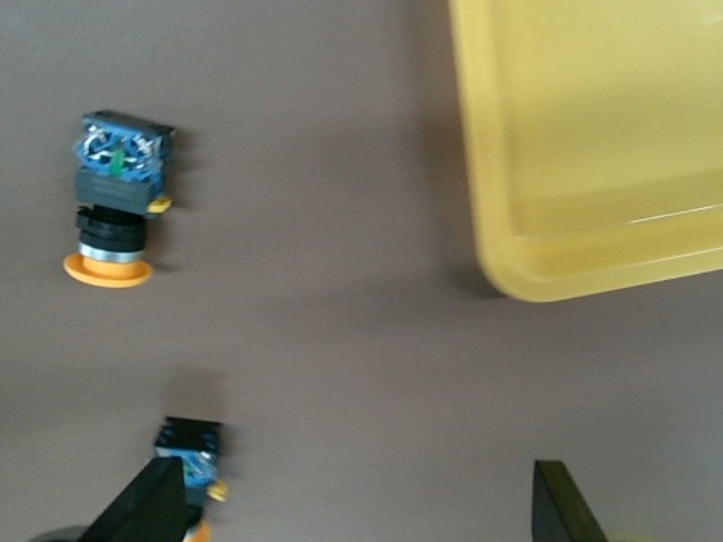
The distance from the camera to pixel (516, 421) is 371 mm.
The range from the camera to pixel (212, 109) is 290 mm.
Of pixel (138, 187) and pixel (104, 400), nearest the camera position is pixel (138, 187).
